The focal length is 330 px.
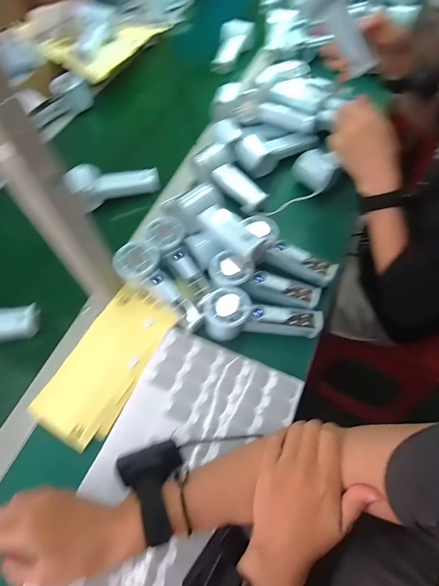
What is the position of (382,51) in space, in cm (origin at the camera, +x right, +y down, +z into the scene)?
(25.3, -37.5, 51.8)

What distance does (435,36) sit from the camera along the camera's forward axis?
1149 millimetres

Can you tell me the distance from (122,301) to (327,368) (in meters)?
0.710

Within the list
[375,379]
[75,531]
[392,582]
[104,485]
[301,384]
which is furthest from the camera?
[375,379]

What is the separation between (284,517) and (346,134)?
479 millimetres

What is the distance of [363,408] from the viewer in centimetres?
99.4

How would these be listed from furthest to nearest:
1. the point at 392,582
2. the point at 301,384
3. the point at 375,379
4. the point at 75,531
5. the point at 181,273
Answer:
the point at 375,379 > the point at 181,273 > the point at 301,384 > the point at 75,531 > the point at 392,582

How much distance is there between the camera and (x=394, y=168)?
46.9cm

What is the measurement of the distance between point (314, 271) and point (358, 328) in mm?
268

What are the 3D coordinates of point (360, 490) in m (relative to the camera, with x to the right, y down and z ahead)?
(0.118, 0.164, 0.279)

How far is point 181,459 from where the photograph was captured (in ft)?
1.256

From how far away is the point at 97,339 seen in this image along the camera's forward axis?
1.619 feet

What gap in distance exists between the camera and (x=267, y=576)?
11.28 inches

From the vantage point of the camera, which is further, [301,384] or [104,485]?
[301,384]

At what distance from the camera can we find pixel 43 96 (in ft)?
2.231

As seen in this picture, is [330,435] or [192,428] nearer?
[330,435]

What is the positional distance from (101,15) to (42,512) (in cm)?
94.4

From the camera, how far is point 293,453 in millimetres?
323

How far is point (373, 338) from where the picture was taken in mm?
690

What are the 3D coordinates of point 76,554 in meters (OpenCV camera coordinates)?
(-0.126, 0.231, 0.296)

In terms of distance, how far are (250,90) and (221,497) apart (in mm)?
661

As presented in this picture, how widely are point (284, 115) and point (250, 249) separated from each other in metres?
0.325

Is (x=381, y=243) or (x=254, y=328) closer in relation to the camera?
(x=254, y=328)
